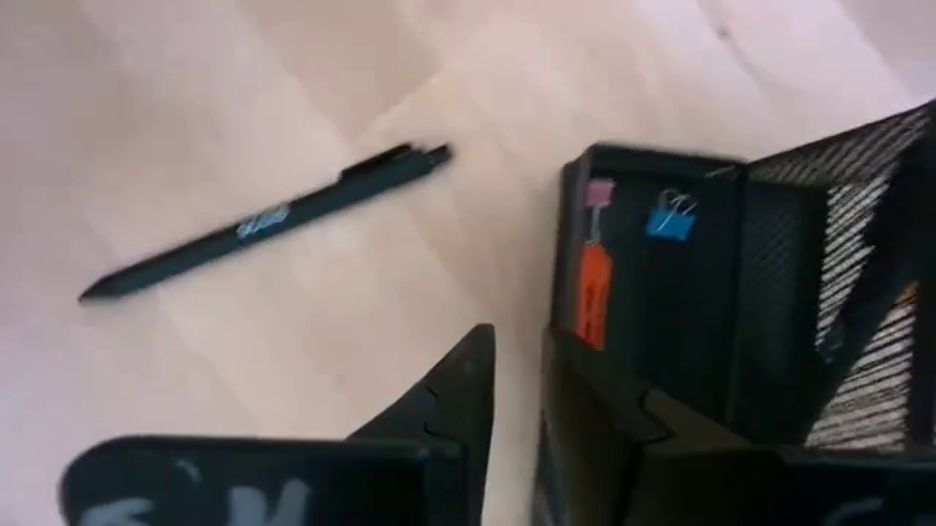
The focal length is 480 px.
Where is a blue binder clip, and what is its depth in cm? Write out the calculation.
Location: (670, 221)
Edges: (666, 237), (680, 192)
Size in pixels = sqrt((680 - 666)**2 + (237 - 192)**2) = 47 px
True size ~ 1.8 cm
Depth = focal length * true size / size in pixels = 480 * 1.8 / 47 = 18.4 cm
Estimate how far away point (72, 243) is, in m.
0.18
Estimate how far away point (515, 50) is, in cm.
18.2
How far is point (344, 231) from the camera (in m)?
0.18
